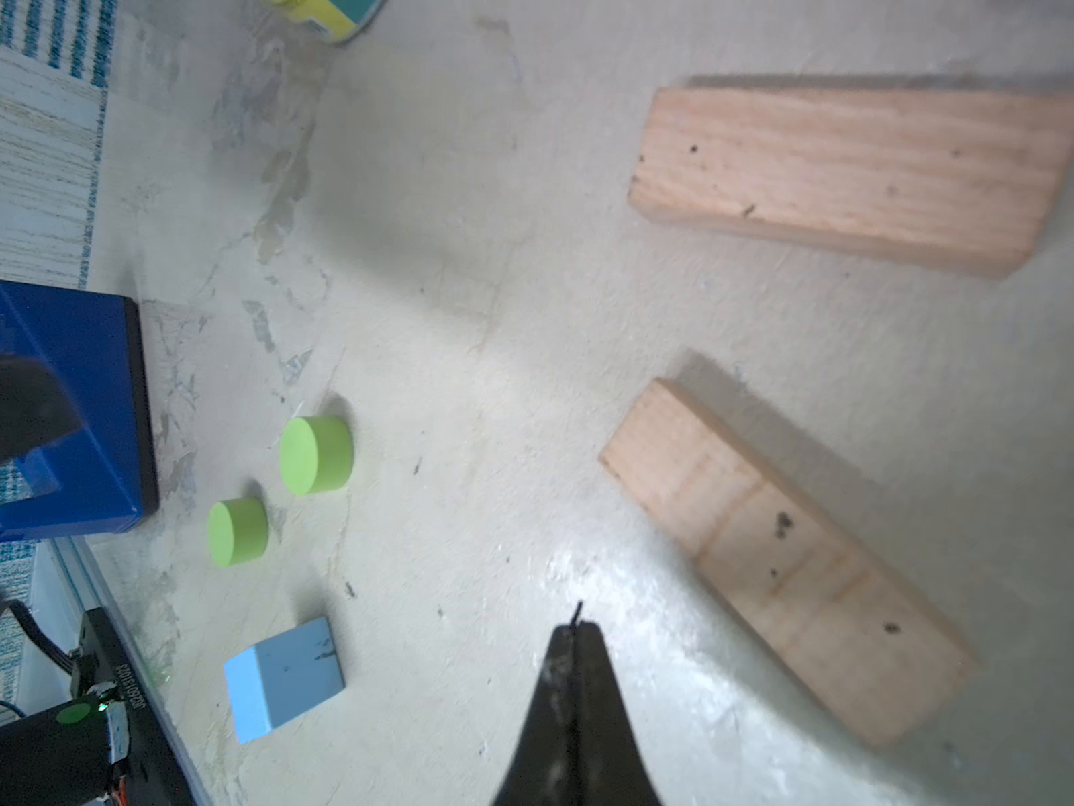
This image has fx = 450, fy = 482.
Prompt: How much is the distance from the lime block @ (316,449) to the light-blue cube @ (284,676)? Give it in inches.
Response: ~3.3 inches

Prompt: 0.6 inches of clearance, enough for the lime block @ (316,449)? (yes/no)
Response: no

